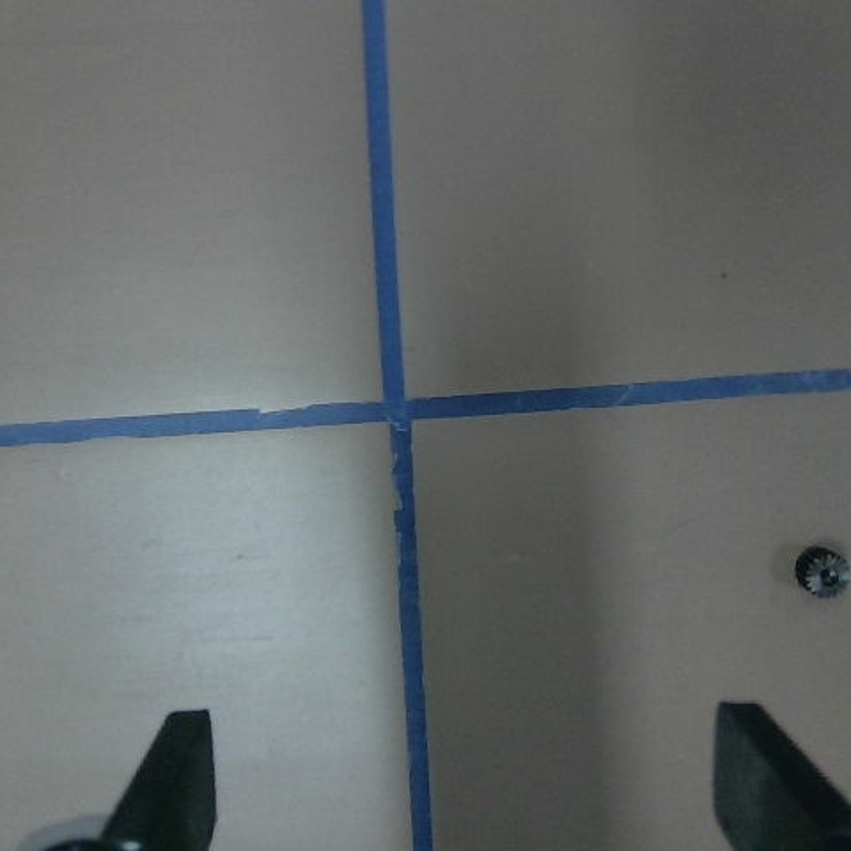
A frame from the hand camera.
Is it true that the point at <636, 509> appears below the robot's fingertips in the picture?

No.

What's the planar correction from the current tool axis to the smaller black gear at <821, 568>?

18.3cm right, then 3.2cm down.

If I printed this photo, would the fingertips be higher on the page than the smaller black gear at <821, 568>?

No.

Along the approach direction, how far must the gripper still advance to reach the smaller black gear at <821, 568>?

21.9cm.

